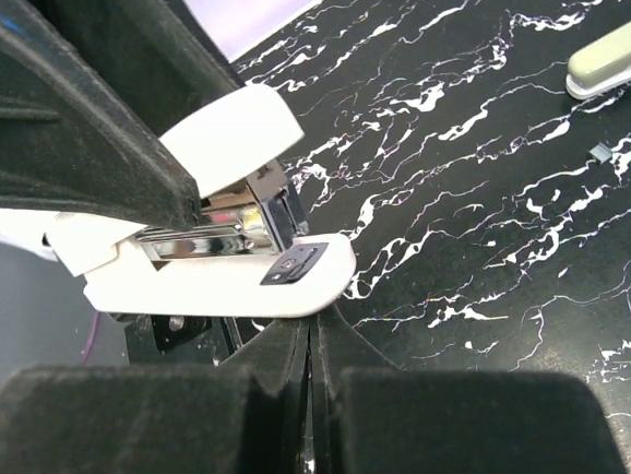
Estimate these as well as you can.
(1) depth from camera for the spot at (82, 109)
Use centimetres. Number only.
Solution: 8.6
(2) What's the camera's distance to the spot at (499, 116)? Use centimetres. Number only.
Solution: 41.4
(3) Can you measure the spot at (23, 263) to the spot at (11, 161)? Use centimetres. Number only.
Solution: 64.2
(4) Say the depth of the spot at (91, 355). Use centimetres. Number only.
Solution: 51.4
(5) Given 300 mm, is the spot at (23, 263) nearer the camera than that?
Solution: Nope
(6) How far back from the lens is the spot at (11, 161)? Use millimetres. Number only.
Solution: 105
